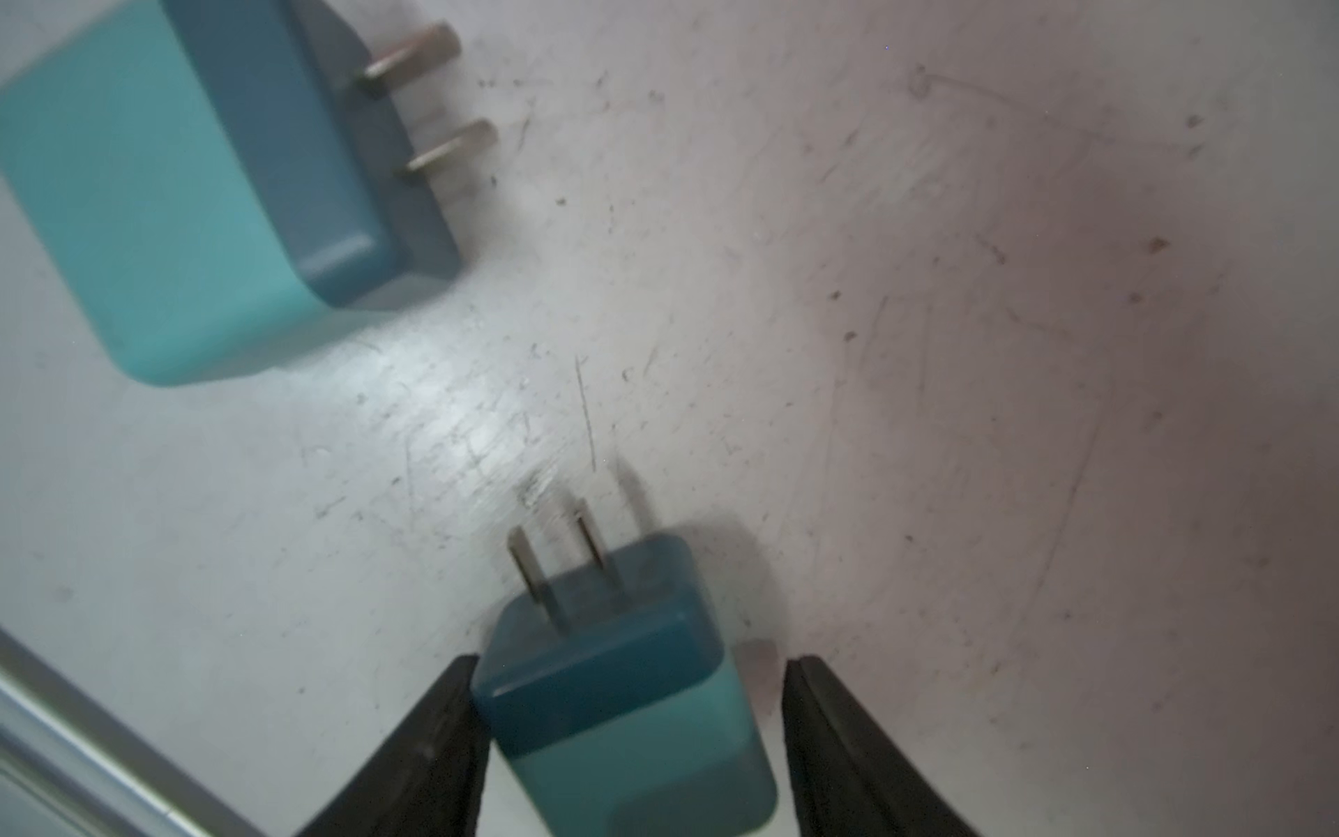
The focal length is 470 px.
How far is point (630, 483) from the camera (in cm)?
9.5
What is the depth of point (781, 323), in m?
0.090
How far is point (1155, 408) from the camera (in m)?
0.094
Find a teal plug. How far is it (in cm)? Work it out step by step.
Location: (611, 702)
Edge pixels: (489, 728), (726, 649)
Apparent size = √((726 − 489)² + (728 − 649)²) = 250 px
Physical size ≈ 4.2 cm
Depth = focal length × physical size ÷ apparent size = 470 × 4.2 ÷ 250 = 7.9 cm
